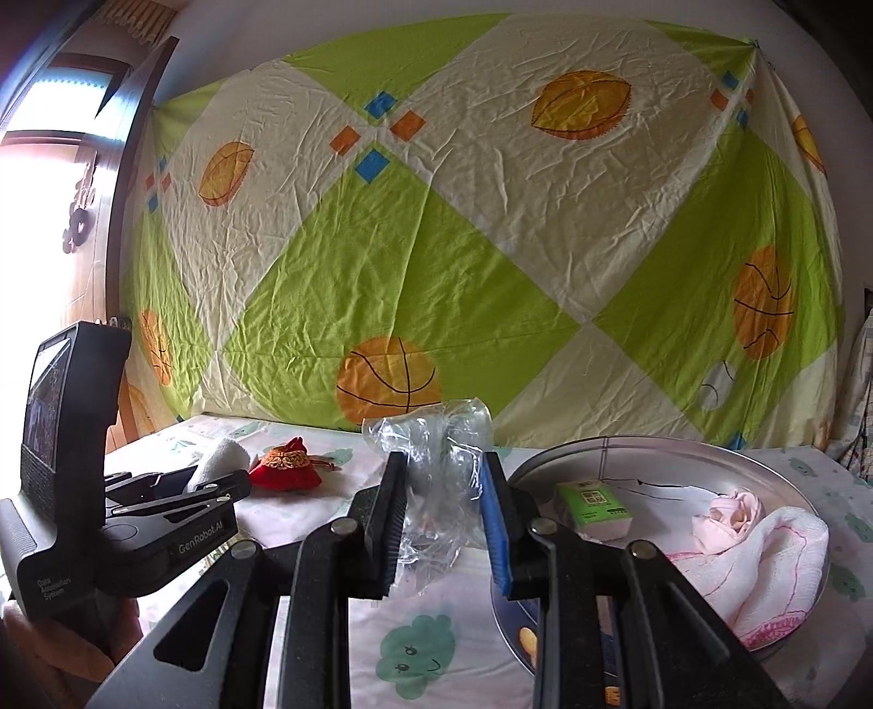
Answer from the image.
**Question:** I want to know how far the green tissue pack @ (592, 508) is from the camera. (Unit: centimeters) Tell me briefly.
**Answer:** Looks like 24.2 cm.

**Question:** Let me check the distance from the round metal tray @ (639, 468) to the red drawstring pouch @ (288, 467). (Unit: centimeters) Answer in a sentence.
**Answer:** They're about 37.9 cm apart.

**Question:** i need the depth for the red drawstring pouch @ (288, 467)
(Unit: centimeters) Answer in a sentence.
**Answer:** The red drawstring pouch @ (288, 467) sits about 32.8 cm away.

